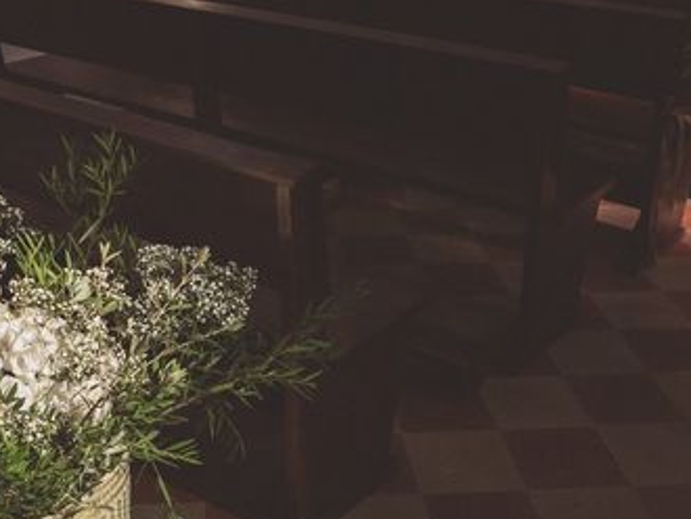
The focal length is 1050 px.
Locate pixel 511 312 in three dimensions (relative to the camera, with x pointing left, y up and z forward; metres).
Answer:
(-0.57, -0.19, 3.73)

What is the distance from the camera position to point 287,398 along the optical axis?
234 cm

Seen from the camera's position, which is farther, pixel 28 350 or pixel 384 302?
pixel 384 302

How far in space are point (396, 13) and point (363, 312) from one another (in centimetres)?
215

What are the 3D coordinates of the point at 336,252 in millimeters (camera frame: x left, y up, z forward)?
(40, 29, 4158)

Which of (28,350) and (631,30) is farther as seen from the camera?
(631,30)

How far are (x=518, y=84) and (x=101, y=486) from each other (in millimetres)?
1839

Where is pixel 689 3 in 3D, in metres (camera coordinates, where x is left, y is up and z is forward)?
(-1.43, 1.07, 4.53)

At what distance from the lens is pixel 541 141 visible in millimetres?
3122

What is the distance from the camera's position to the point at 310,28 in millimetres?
3550

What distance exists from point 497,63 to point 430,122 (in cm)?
37

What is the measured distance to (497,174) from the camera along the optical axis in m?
3.45

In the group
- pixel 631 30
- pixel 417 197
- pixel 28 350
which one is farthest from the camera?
pixel 417 197

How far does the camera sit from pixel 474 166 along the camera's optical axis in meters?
3.49

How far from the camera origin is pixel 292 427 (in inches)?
93.9

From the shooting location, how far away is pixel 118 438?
167cm

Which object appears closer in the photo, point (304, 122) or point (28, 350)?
point (28, 350)

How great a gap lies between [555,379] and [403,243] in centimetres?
111

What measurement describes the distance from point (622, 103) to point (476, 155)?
1065 millimetres

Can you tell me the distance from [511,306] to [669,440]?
0.86 meters

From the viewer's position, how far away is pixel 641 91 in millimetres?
3961

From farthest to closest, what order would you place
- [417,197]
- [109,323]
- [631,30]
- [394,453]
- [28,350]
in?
[417,197], [631,30], [394,453], [109,323], [28,350]

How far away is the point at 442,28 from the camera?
4256 mm
